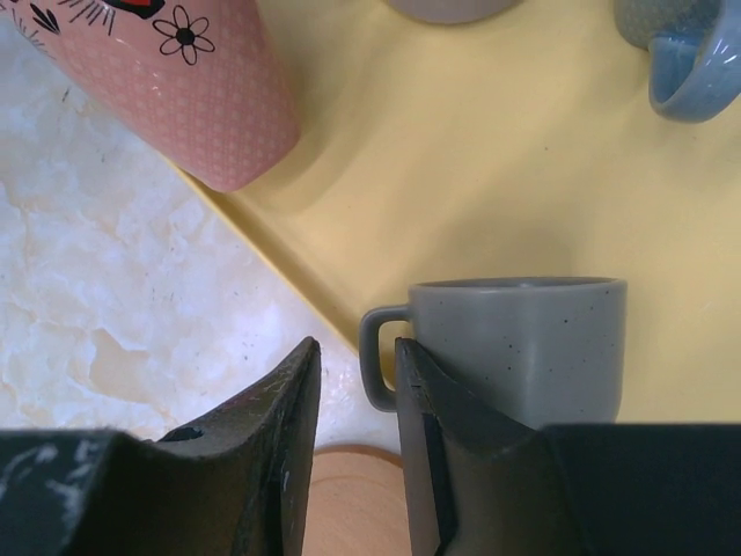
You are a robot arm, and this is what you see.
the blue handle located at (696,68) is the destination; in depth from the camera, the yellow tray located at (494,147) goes closer
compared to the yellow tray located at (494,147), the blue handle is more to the right in this shot.
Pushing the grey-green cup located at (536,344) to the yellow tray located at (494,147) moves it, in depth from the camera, farther
